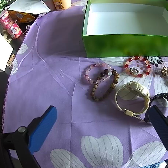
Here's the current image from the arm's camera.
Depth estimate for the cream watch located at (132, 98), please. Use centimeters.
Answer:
I'd estimate 20.7 centimeters.
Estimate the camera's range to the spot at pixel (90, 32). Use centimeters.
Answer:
It's about 29.0 centimeters away.
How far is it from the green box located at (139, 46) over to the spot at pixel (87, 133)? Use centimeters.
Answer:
About 20.5 centimeters apart.
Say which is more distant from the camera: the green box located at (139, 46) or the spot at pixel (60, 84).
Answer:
The spot at pixel (60, 84) sits farther back.
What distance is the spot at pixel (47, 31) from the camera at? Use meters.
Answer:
It's 0.336 meters away.
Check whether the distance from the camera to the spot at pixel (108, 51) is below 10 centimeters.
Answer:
No.
